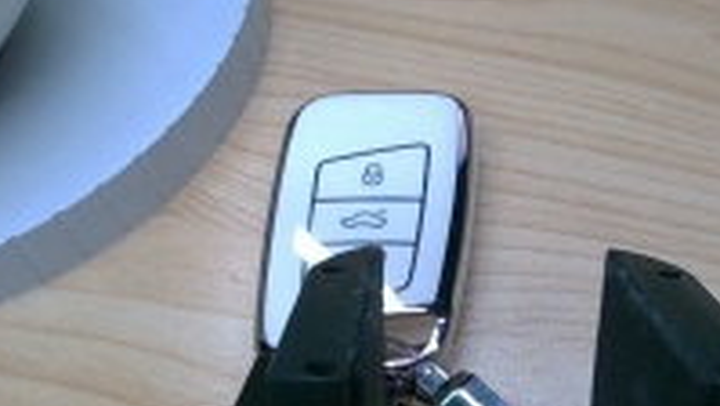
[request] Distance of point (179, 313) from the lens (centimeters)?
[reply] 16.4 centimetres, roughly.
[request] What depth does the camera see point (649, 110) at (centimeters)?
[reply] 18.0 centimetres from the camera.
[request] What's the depth to point (287, 150) (centimeters)?
[reply] About 16.7 centimetres from the camera.
